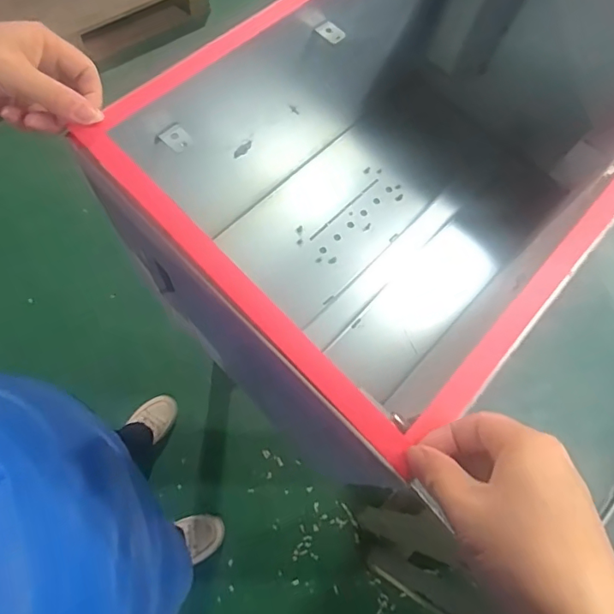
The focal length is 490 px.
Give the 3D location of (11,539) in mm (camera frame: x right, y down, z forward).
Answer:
(-143, 109, 251)

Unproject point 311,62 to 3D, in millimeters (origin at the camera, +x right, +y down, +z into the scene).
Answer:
(4, -256, 480)

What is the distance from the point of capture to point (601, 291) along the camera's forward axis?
0.690m

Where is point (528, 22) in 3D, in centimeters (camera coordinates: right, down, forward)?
(28.1, -36.2, 58.6)

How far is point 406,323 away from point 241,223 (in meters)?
0.252

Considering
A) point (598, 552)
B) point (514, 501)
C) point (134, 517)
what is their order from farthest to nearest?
1. point (134, 517)
2. point (514, 501)
3. point (598, 552)

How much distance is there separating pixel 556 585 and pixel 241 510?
44.65 inches

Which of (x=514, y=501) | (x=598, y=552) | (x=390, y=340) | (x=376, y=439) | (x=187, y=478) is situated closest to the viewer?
(x=598, y=552)

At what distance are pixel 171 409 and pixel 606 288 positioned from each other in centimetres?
95.3

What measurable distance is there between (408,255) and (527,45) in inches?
12.38

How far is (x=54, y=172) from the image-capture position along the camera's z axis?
1363 mm

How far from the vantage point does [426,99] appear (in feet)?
2.369

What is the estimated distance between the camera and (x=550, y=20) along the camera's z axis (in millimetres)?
568

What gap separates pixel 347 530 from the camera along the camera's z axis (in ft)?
4.056

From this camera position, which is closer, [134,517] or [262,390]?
[134,517]

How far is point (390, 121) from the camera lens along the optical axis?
74.9 centimetres

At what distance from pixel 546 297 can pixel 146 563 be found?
40.4cm

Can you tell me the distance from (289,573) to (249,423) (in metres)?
0.332

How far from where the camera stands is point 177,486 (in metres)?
1.225

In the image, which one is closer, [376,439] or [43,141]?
[376,439]

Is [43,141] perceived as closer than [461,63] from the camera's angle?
No

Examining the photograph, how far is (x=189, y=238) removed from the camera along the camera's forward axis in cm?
29.1

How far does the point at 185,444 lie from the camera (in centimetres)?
125.9
